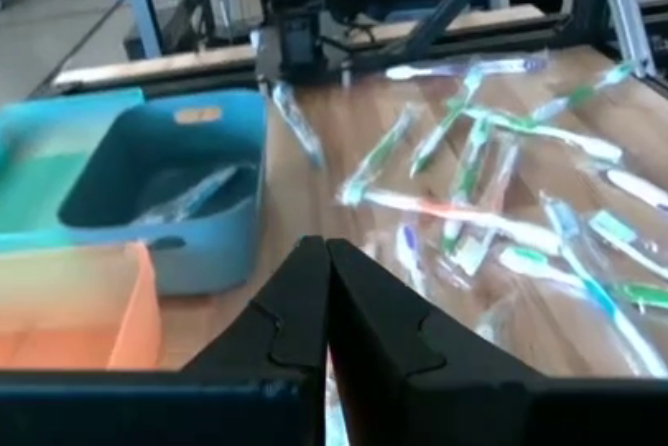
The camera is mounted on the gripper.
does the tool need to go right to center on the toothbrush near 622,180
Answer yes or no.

yes

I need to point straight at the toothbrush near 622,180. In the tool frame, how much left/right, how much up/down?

right by 26.9 centimetres and down by 9.1 centimetres

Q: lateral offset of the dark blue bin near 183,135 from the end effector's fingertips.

left by 10.5 centimetres

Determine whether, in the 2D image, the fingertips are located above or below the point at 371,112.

below

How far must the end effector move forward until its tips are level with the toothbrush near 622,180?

30.7 centimetres

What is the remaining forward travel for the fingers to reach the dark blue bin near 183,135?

42.0 centimetres

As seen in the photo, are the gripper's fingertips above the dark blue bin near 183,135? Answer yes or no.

no

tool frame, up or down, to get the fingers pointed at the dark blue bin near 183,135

down

